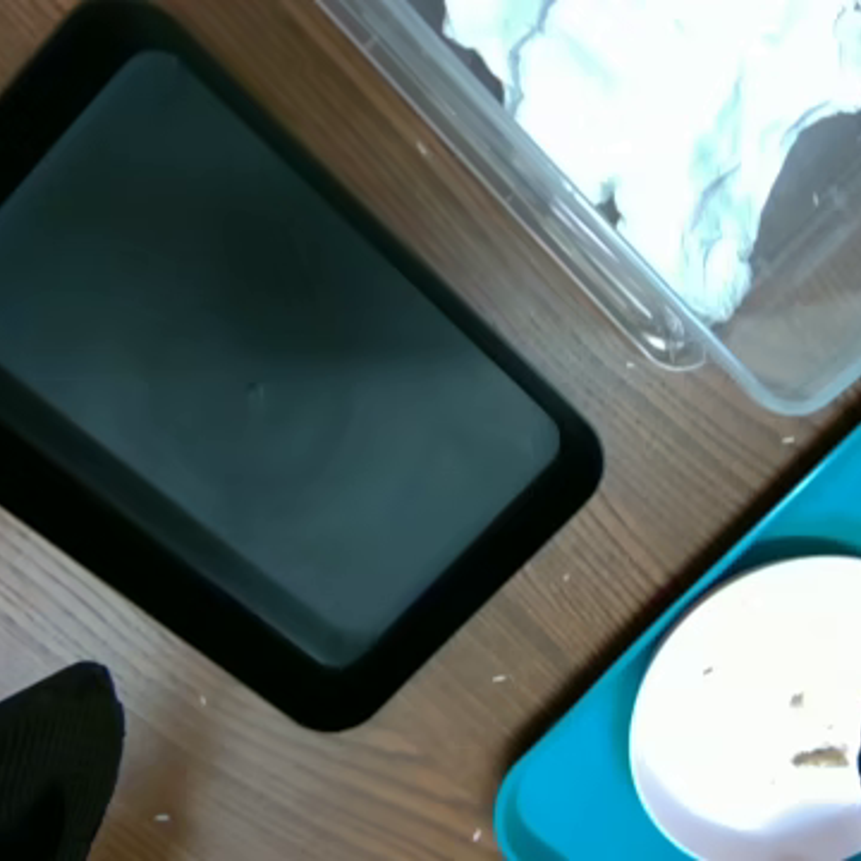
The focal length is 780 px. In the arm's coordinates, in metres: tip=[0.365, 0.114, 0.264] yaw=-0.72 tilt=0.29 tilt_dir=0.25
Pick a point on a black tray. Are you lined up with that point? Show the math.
Black tray: pixel (135, 321)
Where the gripper would land: (400, 380)
Gap right in the picture: about -0.113 m
Gap up in the picture: about 0.027 m
Picture right, in the arm's axes = (cos(yaw), sin(yaw)) = (cos(-0.72), sin(-0.72)) = (0.752, -0.659)
Picture up, in the arm's axes = (-sin(yaw), cos(yaw)) = (0.659, 0.752)
Move = gap right * picture right + gap up * picture up = -0.113 * (0.752, -0.659) + 0.027 * (0.659, 0.752) = (-0.067, 0.095) m
Goal = tip + move = (0.365, 0.114) + (-0.067, 0.095) = (0.298, 0.209) m
Distance to move = sqrt((-0.067)^2 + 0.095^2) = 0.116 m
Lined up (within 0.02 m)? 0.116 >= 0.02, so no
